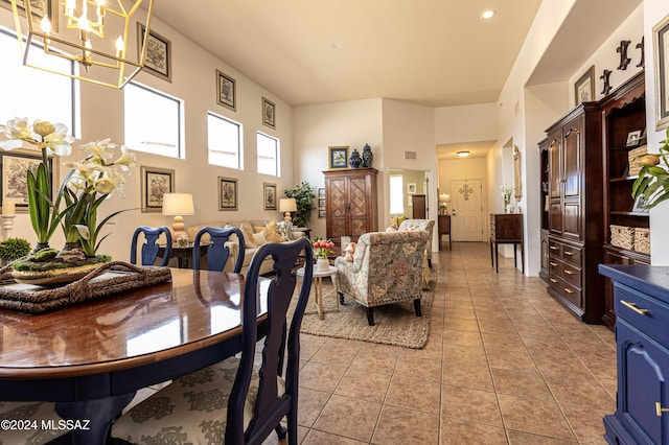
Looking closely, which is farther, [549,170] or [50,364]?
[549,170]

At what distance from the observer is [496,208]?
8023mm

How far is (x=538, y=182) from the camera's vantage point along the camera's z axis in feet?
15.8

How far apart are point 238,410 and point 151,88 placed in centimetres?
454

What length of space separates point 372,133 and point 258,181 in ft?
9.50

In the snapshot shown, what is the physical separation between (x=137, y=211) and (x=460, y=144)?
711 centimetres

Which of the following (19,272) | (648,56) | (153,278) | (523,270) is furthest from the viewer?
(523,270)

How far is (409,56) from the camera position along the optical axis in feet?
17.6

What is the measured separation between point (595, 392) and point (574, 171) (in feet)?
7.38

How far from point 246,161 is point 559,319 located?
5.38m

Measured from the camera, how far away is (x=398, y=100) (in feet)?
24.7

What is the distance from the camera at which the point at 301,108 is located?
7953mm

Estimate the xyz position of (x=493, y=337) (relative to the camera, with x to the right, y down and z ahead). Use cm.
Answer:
(136, 99, 269)

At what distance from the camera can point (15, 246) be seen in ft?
6.57

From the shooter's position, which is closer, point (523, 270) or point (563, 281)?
point (563, 281)

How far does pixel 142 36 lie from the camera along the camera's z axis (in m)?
4.04

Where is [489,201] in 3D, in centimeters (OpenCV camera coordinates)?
(456, -63, 927)

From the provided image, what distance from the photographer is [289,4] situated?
3.93 meters

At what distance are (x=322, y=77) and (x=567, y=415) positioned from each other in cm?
619

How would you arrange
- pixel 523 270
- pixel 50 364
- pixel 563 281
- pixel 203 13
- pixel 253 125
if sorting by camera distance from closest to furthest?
pixel 50 364, pixel 563 281, pixel 203 13, pixel 523 270, pixel 253 125

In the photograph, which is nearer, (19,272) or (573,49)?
(19,272)

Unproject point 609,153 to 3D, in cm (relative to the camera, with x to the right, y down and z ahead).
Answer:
(250, -63, 287)

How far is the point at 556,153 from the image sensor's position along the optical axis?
147 inches
